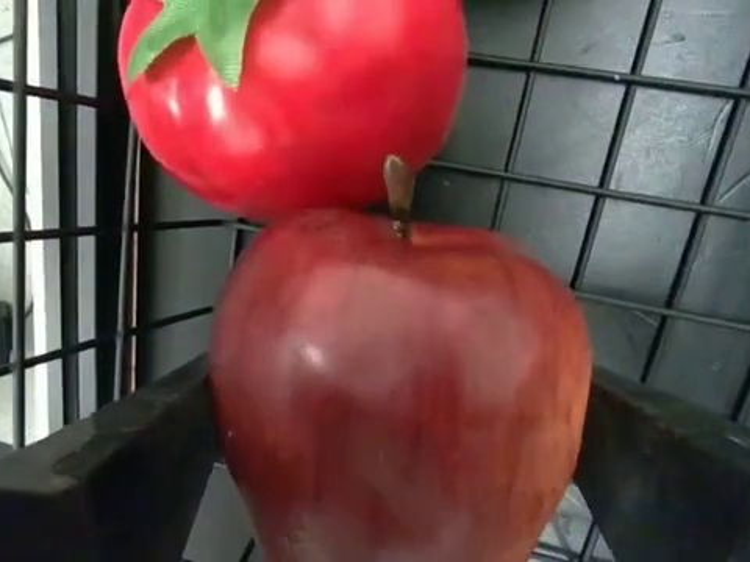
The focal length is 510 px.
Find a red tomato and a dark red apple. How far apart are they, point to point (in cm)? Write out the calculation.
Red tomato: pixel (277, 145), depth ≈ 8.9 cm
Dark red apple: pixel (402, 350), depth ≈ 6.8 cm
Gap across the image ≈ 3.9 cm
Depth gap = 8.9 - 6.8 = 2.1 cm
Total distance = √(gap across the image² + depth gap²) = √(3.9² + 2.1²) = 4.4 cm
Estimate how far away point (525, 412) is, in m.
0.070
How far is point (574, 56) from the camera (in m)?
0.130
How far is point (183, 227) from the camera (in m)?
0.161
